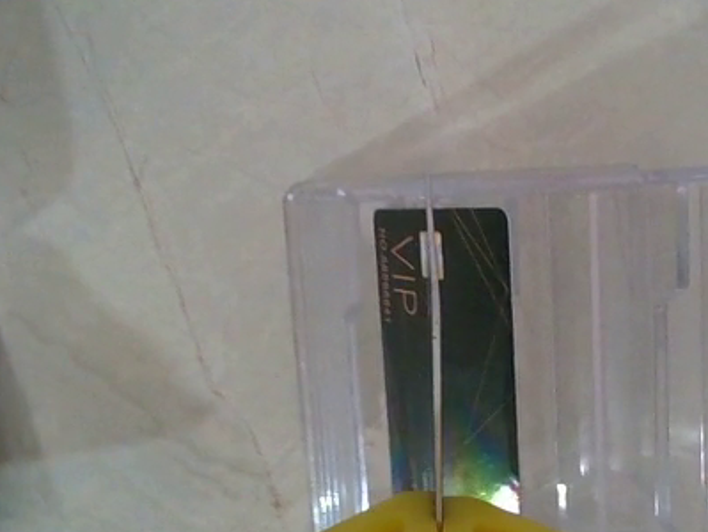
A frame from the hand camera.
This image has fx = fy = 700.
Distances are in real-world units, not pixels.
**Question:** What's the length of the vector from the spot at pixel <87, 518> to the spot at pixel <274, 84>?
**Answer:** 130 mm

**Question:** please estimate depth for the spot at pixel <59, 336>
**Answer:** 195 mm

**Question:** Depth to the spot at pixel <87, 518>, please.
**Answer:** 200 mm

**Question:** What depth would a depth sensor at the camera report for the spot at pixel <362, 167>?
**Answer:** 188 mm

